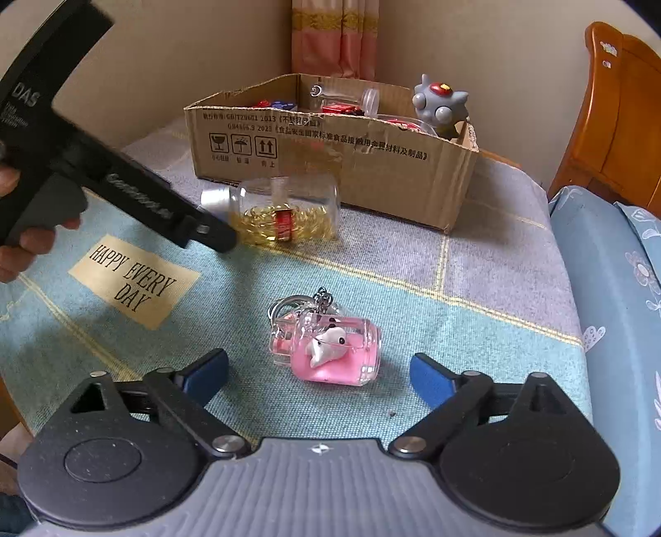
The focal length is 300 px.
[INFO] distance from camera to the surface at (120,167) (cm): 11
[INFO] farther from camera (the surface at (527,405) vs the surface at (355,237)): surface at (355,237)
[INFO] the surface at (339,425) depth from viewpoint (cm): 14
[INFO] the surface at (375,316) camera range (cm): 18
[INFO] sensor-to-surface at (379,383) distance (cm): 15
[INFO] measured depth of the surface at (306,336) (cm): 12
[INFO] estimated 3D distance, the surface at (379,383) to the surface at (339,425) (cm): 3
